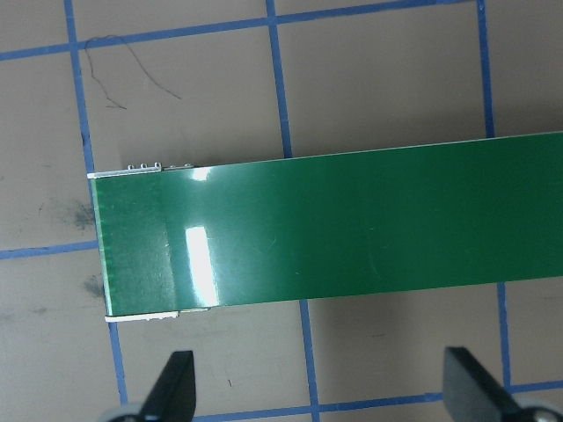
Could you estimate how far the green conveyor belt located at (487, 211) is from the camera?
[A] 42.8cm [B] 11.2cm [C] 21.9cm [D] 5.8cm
A

